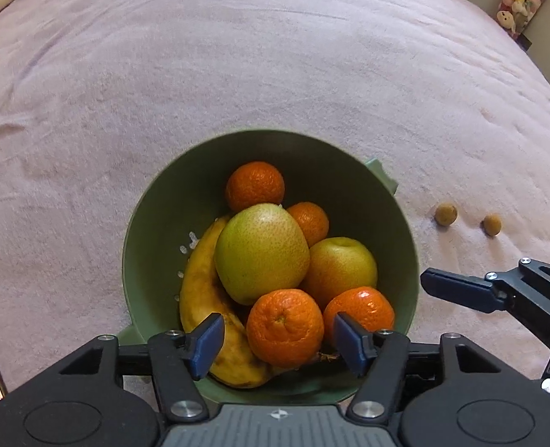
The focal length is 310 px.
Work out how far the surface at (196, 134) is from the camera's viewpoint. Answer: 31.0 cm
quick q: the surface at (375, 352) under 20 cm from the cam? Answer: Yep
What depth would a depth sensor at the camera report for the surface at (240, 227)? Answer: 19.5 cm
